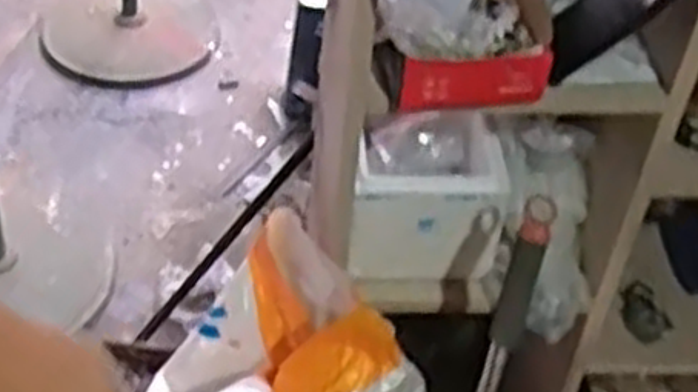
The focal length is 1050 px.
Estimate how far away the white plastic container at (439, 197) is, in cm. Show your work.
Opposite edges: (428, 114), (428, 281)
Real size ≈ 18.9 cm
Apparent size = 281 − 114 = 167 px
Depth = focal length × real size ÷ apparent size = 1050 × 18.9 ÷ 167 = 118.8 cm
